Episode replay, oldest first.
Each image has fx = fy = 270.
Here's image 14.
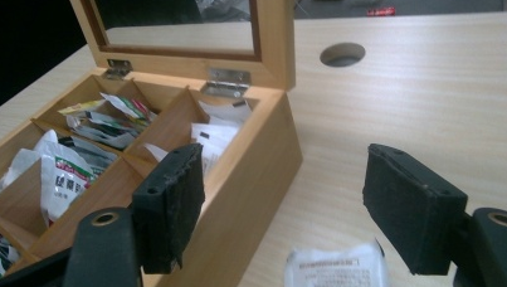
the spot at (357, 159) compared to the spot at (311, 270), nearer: The spot at (311, 270)
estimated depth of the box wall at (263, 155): 16.9 cm
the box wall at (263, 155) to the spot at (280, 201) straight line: 5.5 cm
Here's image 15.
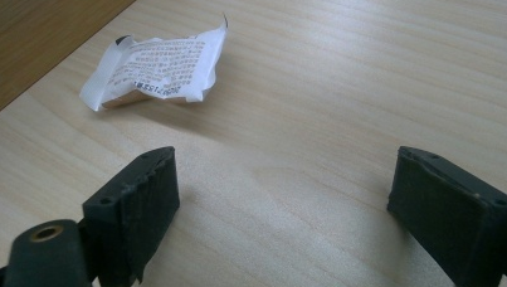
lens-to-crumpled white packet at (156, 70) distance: 11.7 cm
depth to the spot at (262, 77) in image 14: 18.1 cm
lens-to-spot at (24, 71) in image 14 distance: 73.1 cm
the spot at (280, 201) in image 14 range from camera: 20.7 cm
